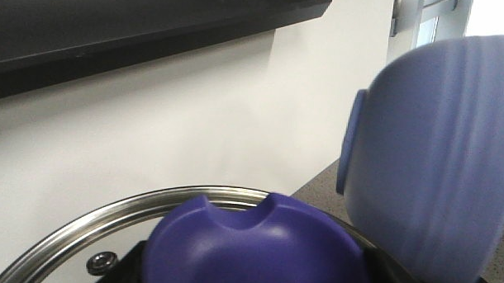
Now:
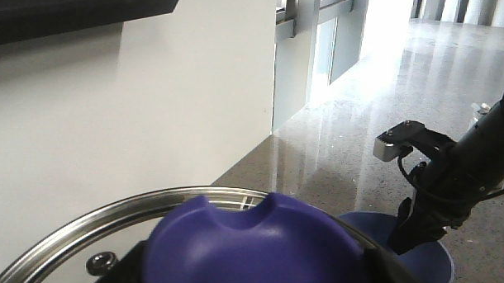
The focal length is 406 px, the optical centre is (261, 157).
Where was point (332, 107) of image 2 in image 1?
hidden
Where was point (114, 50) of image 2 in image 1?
[266, 50]
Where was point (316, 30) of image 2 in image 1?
[419, 28]
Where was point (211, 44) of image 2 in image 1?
[337, 44]
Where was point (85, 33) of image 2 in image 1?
[251, 36]
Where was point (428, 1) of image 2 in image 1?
out of view
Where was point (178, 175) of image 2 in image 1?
[300, 159]
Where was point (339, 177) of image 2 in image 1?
hidden
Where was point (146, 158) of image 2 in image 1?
[279, 142]
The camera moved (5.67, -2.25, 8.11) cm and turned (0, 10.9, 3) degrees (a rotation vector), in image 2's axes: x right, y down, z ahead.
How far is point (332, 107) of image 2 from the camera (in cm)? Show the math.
Same point in image 1: hidden, so can't triangulate
Depth by eye ≈ 100.9 cm
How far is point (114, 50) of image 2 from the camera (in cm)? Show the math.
Same point in image 1: (266, 50)
Lens distortion: small
Without the rotation = (266, 50) rotated by (0, -10.9, -3) degrees = (182, 50)
Parallax in x = 182 - 114 = 68 px
Pixels from centre = 182 - 261 = -79 px
Depth = (focal length × move right - pixels from centre × move ahead) / parallax = (406 × 5.67 - (-79) × 8.11) / 68 = (2302.02 - (-640.69)) / 68 = 2942.71 / 68 = 43.3 cm
